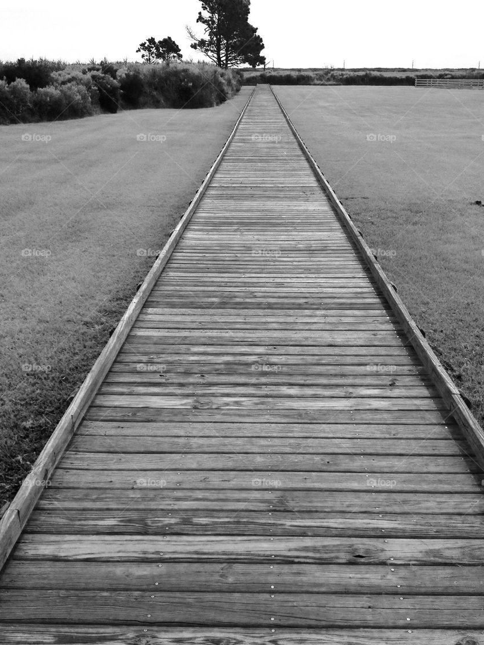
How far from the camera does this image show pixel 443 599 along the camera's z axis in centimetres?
279

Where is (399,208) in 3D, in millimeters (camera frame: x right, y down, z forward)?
(3326, -2402, 12079)

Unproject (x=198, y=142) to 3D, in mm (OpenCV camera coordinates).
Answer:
(-1606, -6686, 21511)

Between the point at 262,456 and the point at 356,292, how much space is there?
3.40m

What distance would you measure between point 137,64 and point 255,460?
3919 cm

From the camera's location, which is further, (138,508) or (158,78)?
(158,78)

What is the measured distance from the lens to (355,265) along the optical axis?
7.72 meters

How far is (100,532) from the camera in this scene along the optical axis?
3227 mm

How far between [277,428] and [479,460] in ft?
4.53

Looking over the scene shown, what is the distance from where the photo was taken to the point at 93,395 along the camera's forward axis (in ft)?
14.9

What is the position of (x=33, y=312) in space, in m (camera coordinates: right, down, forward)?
(-2.54, -0.12, 7.05)

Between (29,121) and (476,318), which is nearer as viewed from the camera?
(476,318)

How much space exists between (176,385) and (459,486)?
2304mm

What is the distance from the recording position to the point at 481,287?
7.80 m

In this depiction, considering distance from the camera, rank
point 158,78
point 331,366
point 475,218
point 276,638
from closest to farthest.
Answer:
point 276,638 → point 331,366 → point 475,218 → point 158,78

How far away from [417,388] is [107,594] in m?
2.93

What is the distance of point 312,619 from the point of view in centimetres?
269

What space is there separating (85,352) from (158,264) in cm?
183

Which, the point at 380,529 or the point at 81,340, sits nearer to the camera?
the point at 380,529

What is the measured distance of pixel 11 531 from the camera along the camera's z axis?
122 inches

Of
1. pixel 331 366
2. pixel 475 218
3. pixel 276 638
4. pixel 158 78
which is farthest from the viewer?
pixel 158 78

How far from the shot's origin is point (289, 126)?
2429 centimetres

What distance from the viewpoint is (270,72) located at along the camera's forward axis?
78760 millimetres
